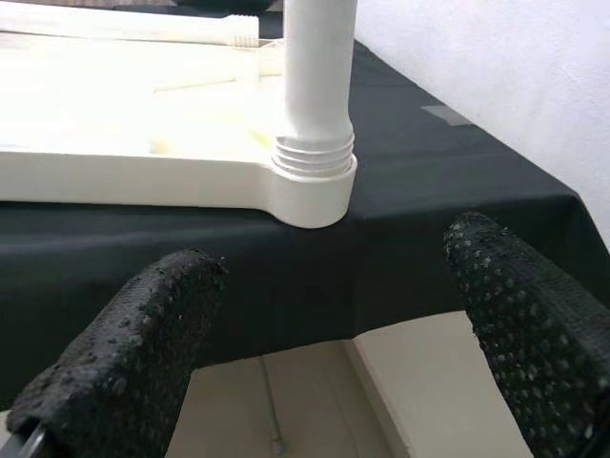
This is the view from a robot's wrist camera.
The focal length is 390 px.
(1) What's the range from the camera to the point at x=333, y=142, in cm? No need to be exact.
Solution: about 23 cm
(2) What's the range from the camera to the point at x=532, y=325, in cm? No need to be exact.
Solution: about 7 cm
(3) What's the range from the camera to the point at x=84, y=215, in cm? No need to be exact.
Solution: about 24 cm
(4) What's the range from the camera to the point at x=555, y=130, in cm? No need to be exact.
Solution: about 39 cm
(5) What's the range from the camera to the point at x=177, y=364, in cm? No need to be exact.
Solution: about 7 cm
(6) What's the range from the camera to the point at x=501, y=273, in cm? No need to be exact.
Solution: about 7 cm
